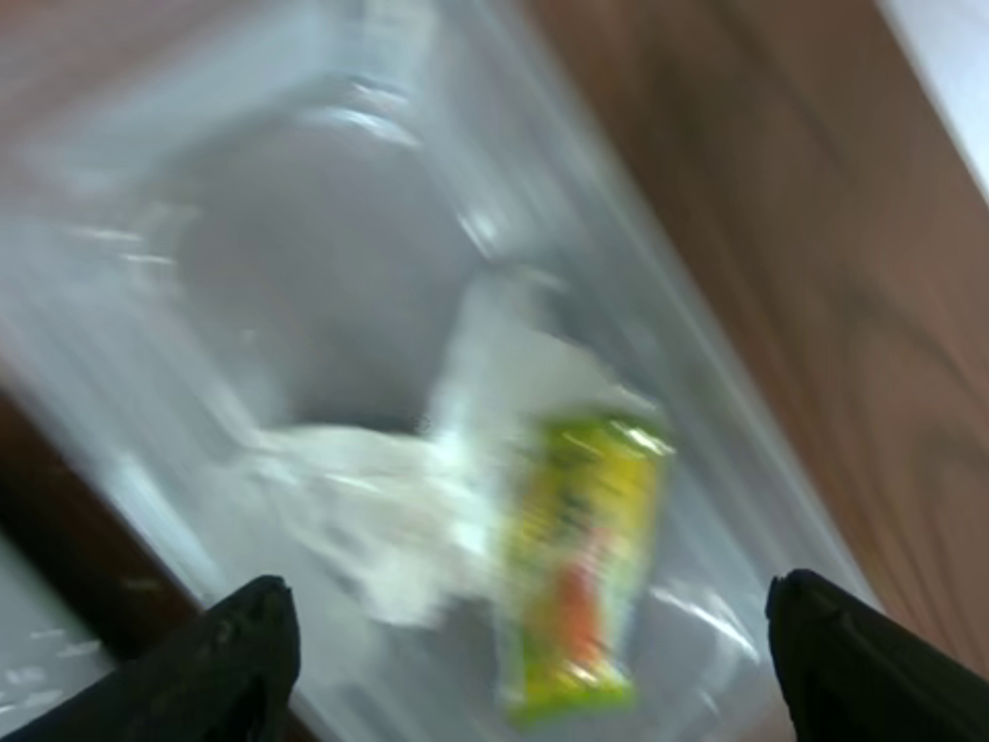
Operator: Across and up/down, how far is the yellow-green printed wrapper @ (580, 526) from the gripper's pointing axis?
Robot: right: 1.9 cm, down: 7.8 cm
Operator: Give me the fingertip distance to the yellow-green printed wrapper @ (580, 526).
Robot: 14.0 cm
